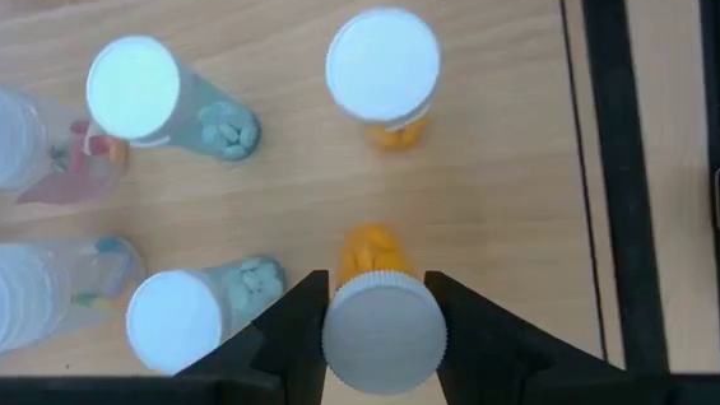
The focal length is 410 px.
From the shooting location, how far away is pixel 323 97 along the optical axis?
0.15 meters

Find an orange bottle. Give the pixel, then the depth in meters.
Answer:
(376, 319), 0.078 meters

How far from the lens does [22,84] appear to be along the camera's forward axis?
0.556 ft

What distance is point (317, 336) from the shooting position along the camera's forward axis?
0.07 m

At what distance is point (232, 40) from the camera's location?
0.519 feet

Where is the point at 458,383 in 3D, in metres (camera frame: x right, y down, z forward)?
(0.021, 0.040, 0.089)

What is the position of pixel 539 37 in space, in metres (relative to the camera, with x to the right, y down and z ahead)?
(0.061, -0.056, 0.144)

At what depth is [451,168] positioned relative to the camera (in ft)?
0.48

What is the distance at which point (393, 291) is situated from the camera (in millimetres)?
77

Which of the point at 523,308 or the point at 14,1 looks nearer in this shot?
the point at 523,308

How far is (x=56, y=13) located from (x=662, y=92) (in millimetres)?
337

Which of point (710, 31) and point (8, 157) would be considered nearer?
point (8, 157)

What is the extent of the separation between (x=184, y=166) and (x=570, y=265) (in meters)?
0.14

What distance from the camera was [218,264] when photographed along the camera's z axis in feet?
0.51

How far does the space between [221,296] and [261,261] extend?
4.9 cm

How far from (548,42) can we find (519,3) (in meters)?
0.02

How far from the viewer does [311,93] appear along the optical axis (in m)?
0.15
